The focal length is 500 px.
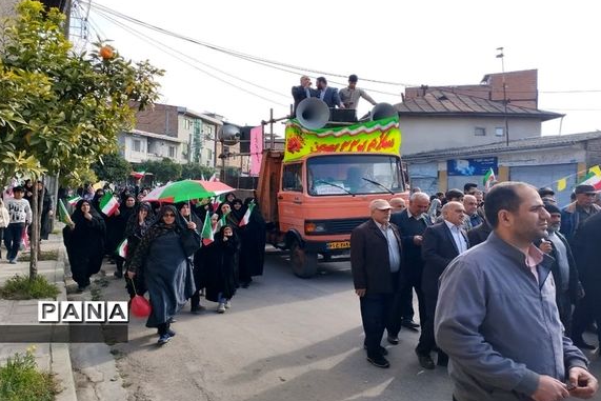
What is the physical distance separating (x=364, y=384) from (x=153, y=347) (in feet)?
8.24

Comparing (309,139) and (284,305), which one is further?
(309,139)

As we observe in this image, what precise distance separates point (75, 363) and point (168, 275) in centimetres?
131

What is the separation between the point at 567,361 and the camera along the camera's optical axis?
2314mm

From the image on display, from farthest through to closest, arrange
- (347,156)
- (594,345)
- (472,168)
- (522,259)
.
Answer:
(472,168), (347,156), (594,345), (522,259)

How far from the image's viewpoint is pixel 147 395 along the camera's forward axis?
14.8ft

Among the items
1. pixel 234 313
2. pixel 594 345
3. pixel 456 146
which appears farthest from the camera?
pixel 456 146

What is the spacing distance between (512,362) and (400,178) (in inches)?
305

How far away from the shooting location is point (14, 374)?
409cm

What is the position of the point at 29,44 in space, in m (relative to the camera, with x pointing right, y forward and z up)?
(-2.29, 4.23, 1.32)

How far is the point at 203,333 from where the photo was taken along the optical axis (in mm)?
6283

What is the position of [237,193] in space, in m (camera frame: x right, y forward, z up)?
(-1.61, 12.84, 0.19)

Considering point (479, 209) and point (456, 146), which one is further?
point (456, 146)

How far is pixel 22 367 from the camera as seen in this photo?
4250mm

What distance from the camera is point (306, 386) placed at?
462 centimetres

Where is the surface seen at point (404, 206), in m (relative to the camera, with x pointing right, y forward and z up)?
(1.36, 6.57, -0.08)

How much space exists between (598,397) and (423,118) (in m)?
28.9

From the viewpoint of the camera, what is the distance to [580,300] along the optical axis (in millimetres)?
5714

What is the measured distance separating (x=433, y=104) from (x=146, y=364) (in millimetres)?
30391

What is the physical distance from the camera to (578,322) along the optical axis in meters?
5.81

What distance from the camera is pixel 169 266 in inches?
228

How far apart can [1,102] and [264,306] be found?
5.05 m

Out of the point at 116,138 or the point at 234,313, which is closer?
the point at 116,138
